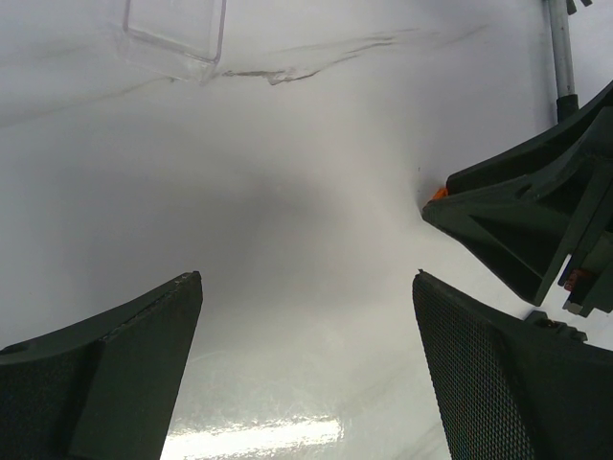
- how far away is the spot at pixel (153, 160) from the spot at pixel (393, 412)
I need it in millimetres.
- 186mm.
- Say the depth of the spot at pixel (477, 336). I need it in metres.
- 0.093m.
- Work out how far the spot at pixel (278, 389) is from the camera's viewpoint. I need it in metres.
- 0.183m.
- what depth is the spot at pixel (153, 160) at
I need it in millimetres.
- 162mm.
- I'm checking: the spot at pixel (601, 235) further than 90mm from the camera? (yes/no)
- Yes.
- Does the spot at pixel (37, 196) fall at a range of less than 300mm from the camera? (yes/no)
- Yes.
